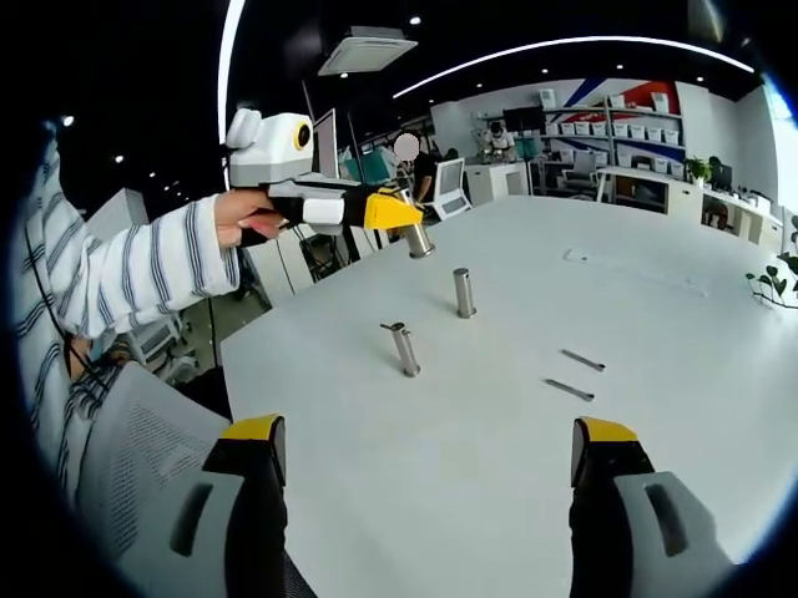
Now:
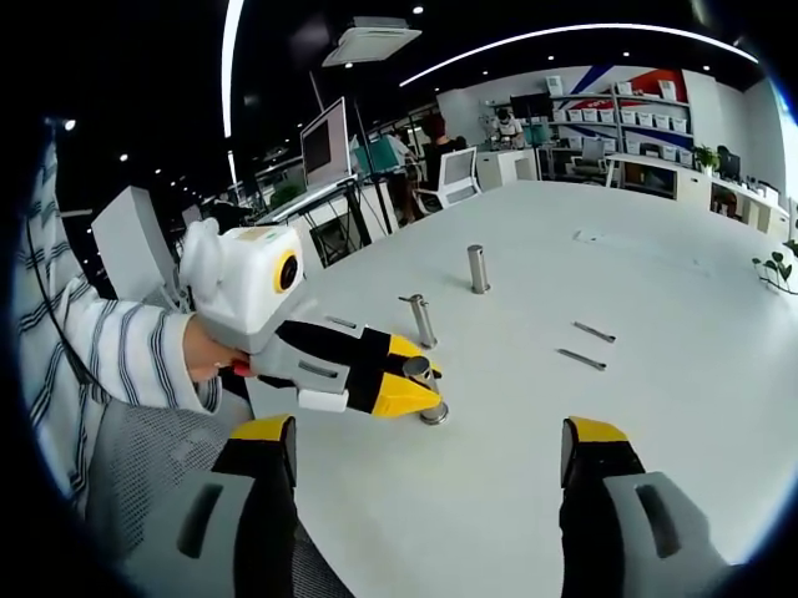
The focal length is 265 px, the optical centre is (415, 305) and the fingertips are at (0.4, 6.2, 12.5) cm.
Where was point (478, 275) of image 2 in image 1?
[463, 300]
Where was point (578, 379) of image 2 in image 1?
[565, 410]
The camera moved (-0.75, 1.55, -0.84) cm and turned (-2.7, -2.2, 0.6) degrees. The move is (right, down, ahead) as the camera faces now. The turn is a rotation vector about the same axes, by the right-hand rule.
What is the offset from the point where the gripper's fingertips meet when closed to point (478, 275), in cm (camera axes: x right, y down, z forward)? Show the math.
In image 1: (463, 300)
Lens distortion: small
Without the rotation = (463, 300) rotated by (2.7, 2.2, -0.6) degrees = (474, 287)
Parallax in y = 287 - 275 = 12 px
Pixels from centre = 287 - 305 = -18 px
Depth = (focal length * move down - pixels from centre * move ahead) / parallax = (265 * 1.55 - (-18) * (-0.84)) / 12 = (410.75 - 15.12) / 12 = 395.63 / 12 = 33.0 cm
Right of the camera ~ 8.0 cm
Down from the camera ~ -3.8 cm
From the fingertips = (right, down, depth) - fingertips = (8.0, -3.8, 33.0) - (0.4, 6.2, 12.5) = (7.6, -10.0, 20.5) cm
Is that point where the fingertips would close? no
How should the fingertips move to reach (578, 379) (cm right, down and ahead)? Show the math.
In image 1: (565, 410)
Lens distortion: too large to triangulate
Depth ~ 19.7 cm
Right of the camera ~ 14.5 cm
Down from the camera ~ 6.6 cm
From the fingertips = (right, down, depth) - fingertips = (14.5, 6.6, 19.7) - (0.4, 6.2, 12.5) = (14.1, 0.4, 7.2) cm
Is that point where the fingertips would close? no
